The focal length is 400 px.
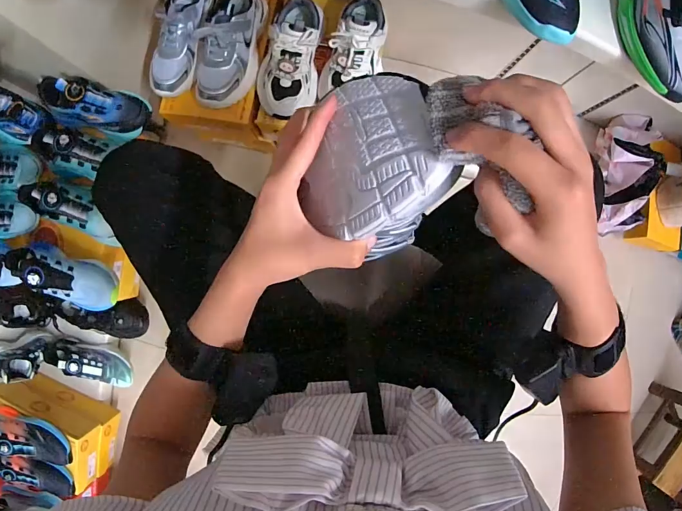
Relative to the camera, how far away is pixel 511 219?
0.652 feet

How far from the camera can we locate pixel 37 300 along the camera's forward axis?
729 mm

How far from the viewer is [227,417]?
0.295m

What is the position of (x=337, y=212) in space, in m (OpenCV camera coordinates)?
(-0.002, -0.029, 0.263)

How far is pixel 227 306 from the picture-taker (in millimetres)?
282

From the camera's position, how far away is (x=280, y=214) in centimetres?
26.5

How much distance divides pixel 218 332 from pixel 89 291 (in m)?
0.483

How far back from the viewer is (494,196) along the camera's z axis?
199 mm

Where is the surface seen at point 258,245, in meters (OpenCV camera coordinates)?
(-0.057, -0.006, 0.270)

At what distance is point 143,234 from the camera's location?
444mm

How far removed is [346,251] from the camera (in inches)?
10.30

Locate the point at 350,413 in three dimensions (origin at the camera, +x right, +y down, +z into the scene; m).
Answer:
(0.011, 0.120, 0.287)

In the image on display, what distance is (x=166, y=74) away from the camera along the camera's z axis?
62.4 cm
